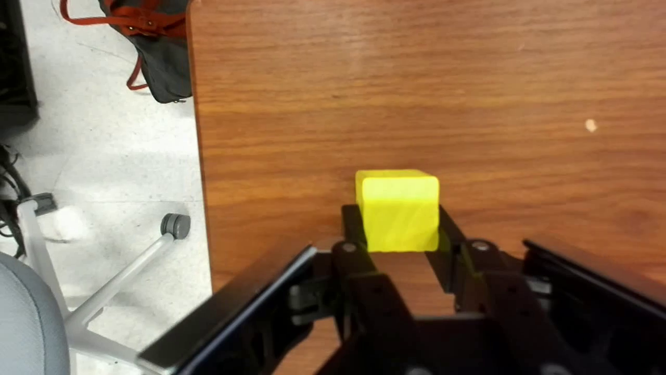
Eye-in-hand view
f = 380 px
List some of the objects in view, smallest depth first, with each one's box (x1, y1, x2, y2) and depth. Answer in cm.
1. gray office chair: [0, 201, 190, 375]; 59.4 cm
2. dark gray bag: [60, 0, 192, 103]; 73.5 cm

